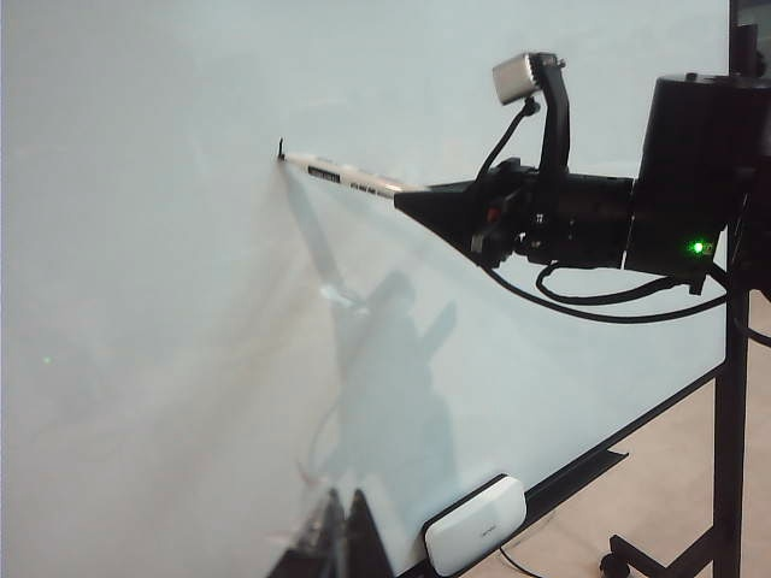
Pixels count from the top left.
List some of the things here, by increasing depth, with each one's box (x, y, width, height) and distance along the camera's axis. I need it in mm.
- whiteboard: [2, 0, 726, 578], 433 mm
- white rectangular device: [423, 474, 103, 103], 586 mm

